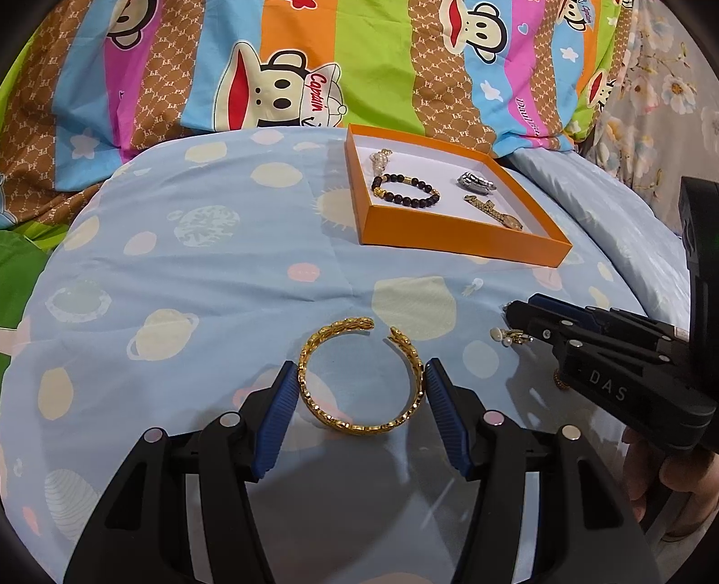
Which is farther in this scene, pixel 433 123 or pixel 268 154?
pixel 433 123

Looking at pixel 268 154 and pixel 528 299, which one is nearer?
pixel 528 299

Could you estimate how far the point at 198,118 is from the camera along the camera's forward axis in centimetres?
32.0

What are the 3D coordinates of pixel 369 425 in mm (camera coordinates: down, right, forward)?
(60, 5, 115)

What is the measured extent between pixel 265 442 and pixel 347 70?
50.2 cm

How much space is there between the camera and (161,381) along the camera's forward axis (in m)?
0.106

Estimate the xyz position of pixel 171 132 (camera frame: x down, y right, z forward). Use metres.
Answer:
(-0.253, -0.299, 0.315)

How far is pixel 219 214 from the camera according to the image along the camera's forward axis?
19.0 centimetres

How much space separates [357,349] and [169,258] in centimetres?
13.6

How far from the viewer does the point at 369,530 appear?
8.3cm

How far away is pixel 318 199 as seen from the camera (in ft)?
0.731

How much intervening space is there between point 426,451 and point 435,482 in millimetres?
16

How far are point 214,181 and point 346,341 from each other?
195mm

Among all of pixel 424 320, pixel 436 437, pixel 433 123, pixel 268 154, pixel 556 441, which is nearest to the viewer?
pixel 556 441

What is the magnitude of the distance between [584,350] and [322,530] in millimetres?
128

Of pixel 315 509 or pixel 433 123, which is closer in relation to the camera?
pixel 315 509

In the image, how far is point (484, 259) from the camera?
211 millimetres

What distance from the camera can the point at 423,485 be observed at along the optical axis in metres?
0.099

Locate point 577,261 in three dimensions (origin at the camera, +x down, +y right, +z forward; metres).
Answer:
(-0.036, 0.259, 0.256)

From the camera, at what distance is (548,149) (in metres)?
0.546

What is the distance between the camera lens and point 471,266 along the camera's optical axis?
20.1cm

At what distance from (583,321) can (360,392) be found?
14.5 cm

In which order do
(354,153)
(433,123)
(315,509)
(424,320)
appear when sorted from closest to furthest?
1. (315,509)
2. (424,320)
3. (354,153)
4. (433,123)
